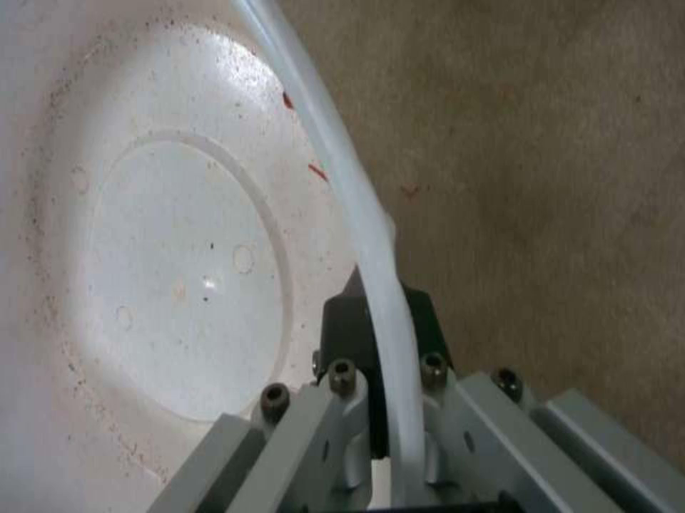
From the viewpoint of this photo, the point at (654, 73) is 54.2 centimetres away.
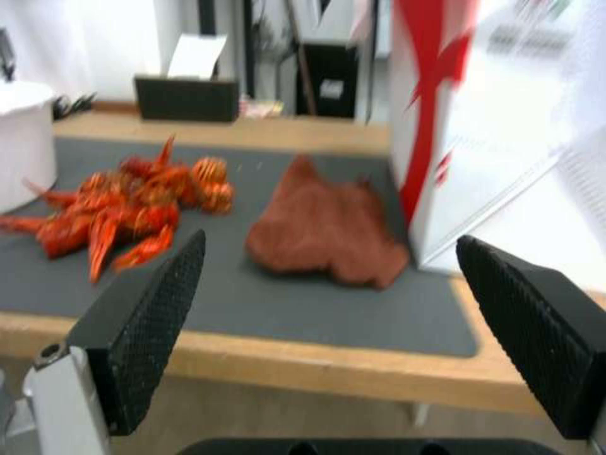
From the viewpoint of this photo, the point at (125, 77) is 82.2 centimetres away.
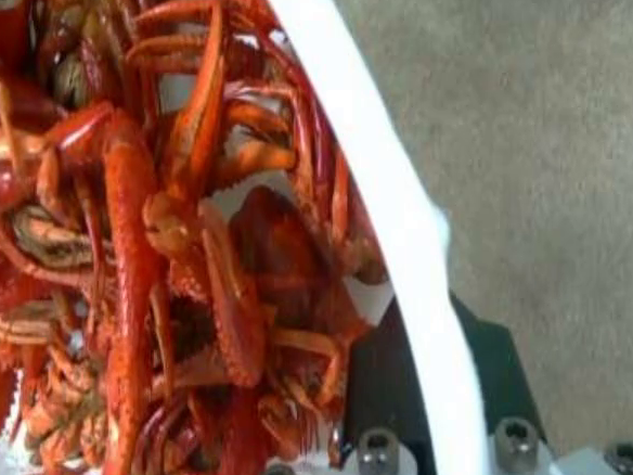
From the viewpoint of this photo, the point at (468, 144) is 67.9 centimetres away.
